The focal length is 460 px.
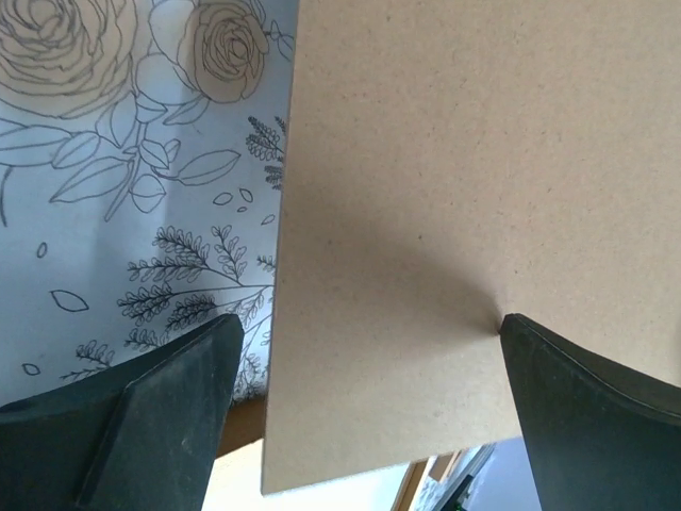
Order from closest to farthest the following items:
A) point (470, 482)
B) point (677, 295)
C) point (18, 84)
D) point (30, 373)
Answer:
point (18, 84)
point (30, 373)
point (677, 295)
point (470, 482)

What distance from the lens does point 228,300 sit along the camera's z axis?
150 mm

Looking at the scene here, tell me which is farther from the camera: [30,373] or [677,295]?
[677,295]

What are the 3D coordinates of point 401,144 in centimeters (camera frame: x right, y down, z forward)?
(1.6, -2.8, 11.6)

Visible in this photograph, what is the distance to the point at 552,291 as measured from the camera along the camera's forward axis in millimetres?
147

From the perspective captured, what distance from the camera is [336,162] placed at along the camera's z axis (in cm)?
11.1

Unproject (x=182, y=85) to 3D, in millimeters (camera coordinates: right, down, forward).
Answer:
(-37, -40, 111)

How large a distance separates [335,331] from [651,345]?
0.140m

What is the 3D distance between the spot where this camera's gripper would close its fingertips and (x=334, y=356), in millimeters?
28

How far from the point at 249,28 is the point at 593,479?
0.420 feet

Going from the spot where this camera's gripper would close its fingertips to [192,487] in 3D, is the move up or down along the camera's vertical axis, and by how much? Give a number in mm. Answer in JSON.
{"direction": "down", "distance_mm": 35}

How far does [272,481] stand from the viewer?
0.424 ft

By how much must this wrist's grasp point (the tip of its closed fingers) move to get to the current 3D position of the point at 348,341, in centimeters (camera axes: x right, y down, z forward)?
(-0.9, 0.3, -2.4)

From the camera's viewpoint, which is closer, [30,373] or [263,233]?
[30,373]

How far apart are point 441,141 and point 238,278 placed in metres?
0.076

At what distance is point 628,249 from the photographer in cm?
15.7

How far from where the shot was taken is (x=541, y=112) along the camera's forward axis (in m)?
0.129

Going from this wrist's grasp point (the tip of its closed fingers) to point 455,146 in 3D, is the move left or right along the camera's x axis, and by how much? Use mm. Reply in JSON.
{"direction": "right", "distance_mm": 20}

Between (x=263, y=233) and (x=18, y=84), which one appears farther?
(x=263, y=233)

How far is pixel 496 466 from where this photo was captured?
979 millimetres

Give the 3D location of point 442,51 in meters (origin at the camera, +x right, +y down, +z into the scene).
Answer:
(0.026, -0.051, 0.114)

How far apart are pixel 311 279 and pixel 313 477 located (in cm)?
6.1

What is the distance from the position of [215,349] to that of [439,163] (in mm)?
78

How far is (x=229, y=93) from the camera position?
121mm

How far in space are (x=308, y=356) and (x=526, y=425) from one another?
6.3 centimetres

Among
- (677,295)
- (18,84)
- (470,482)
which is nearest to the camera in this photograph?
(18,84)

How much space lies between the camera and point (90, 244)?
108mm
